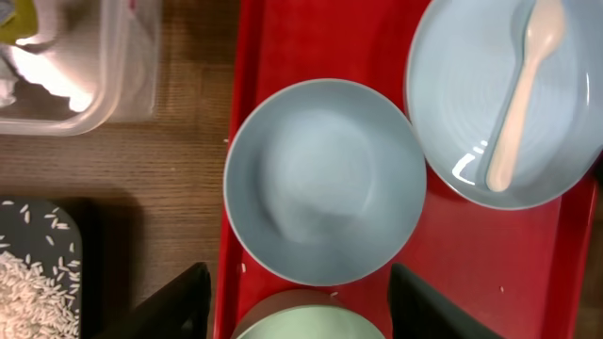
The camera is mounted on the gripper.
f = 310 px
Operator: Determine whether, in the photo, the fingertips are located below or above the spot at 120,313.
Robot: In the photo, the fingertips are above the spot at 120,313.
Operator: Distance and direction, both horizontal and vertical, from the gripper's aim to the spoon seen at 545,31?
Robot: Jog 18.9 centimeters to the right and 6.6 centimeters up.
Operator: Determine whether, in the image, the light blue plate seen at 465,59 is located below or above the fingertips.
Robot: The light blue plate seen at 465,59 appears above the fingertips in the image.
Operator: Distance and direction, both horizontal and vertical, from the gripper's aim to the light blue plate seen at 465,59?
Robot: Jog 12.5 centimeters to the right and 4.6 centimeters up.
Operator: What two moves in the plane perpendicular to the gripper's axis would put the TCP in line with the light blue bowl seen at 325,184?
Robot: Aligning the claw with the light blue bowl seen at 325,184 in the end effector's frame takes 1.8 centimeters to the right and 3.5 centimeters down.
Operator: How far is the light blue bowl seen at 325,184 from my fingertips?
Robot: Close to 13.1 centimeters.
